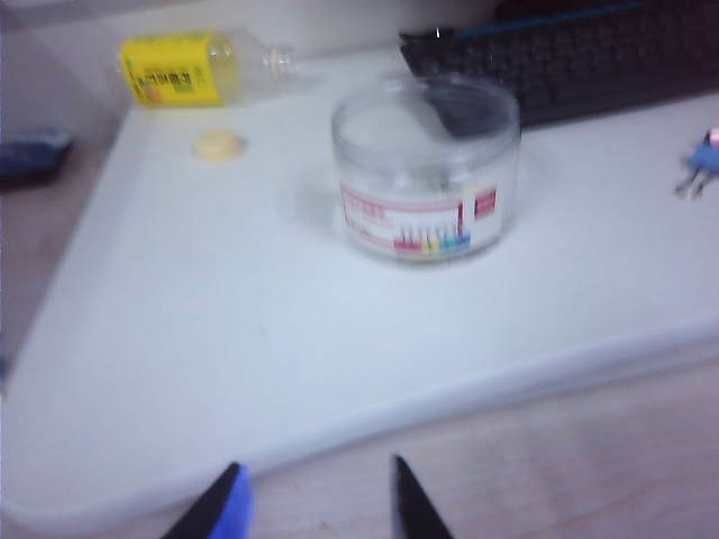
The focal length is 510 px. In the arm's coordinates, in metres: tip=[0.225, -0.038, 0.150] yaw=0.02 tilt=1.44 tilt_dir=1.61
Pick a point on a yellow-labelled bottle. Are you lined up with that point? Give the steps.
Yellow-labelled bottle: pixel (191, 69)
Where the gripper would land if it went straight down: below the image
Offset right in the image ≈ -0.155 m
Offset up in the image ≈ 0.411 m
Image right, in the arm's axes = (cos(yaw), sin(yaw)) = (cos(0.02), sin(0.02)) = (1.000, 0.020)
Image up, in the arm's axes = (-sin(yaw), cos(yaw)) = (-0.020, 1.000)
Move = offset right × image right + offset up × image up = -0.155 × (1.000, 0.020) + 0.411 × (-0.020, 1.000) = (-0.163, 0.408) m
Target = tip + move = (0.225, -0.038) + (-0.163, 0.408) = (0.062, 0.370) m
Length of the move = √((-0.163)² + 0.408²) = 0.439 m
Lined up (within 0.02 m)? 0.439 ≥ 0.02, so no
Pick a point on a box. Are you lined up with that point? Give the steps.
Box: pixel (425, 170)
Where the gripper would land if it went straight down: below the image
Offset right in the image ≈ 0.031 m
Offset up in the image ≈ 0.166 m
Image right, in the arm's axes = (cos(yaw), sin(yaw)) = (cos(0.02), sin(0.02)) = (1.000, 0.020)
Image up, in the arm's axes = (-sin(yaw), cos(yaw)) = (-0.020, 1.000)
Move = offset right × image right + offset up × image up = 0.031 × (1.000, 0.020) + 0.166 × (-0.020, 1.000) = (0.028, 0.167) m
Target = tip + move = (0.225, -0.038) + (0.028, 0.167) = (0.253, 0.129) m
Length of the move = √(0.028² + 0.167²) = 0.169 m
Lined up (within 0.02 m)? 0.169 ≥ 0.02, so no
